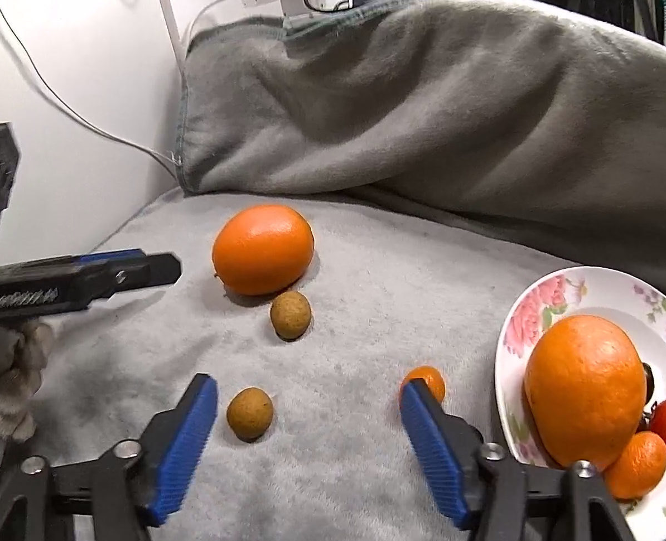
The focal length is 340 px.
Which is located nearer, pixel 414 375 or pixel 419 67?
pixel 414 375

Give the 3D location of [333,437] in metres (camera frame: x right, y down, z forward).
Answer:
(0.001, 0.087, 0.164)

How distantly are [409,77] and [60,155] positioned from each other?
370mm

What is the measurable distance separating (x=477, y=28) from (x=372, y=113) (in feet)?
0.397

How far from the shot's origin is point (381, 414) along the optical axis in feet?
0.563

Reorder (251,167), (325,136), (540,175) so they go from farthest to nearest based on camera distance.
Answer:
(251,167) > (325,136) > (540,175)

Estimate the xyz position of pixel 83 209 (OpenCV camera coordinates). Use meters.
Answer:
(-0.297, -0.080, 0.329)

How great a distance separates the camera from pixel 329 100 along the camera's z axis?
0.281 meters

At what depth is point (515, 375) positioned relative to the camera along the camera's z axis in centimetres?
15.2

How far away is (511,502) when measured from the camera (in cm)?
5.3

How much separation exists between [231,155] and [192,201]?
7.6cm

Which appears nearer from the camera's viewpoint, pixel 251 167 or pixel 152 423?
pixel 152 423

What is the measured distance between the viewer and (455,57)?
210 millimetres

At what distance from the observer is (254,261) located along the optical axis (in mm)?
225

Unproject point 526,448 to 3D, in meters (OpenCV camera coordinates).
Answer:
(0.089, 0.077, 0.121)

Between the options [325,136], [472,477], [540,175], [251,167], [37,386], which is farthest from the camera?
[251,167]

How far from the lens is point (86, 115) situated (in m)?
0.295

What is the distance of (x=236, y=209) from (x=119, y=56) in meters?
0.259

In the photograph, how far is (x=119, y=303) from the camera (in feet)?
0.863

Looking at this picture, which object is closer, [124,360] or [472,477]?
[472,477]

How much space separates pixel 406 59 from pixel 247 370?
25.5 cm

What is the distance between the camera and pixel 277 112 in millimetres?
332

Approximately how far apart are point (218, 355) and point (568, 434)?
205 millimetres
